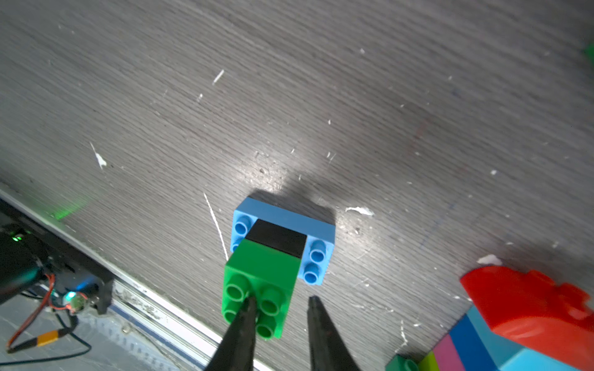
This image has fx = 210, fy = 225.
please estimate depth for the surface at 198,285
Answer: I'd estimate 193 millimetres.
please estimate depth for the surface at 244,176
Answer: I'd estimate 140 millimetres.
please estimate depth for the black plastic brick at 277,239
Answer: I'd estimate 111 millimetres.
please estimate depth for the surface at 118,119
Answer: I'd estimate 151 millimetres.
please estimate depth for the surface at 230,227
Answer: I'd estimate 158 millimetres.
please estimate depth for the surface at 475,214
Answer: I'd estimate 110 millimetres.
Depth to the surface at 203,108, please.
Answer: Roughly 131 millimetres.
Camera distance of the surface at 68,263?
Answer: Depth: 217 millimetres.
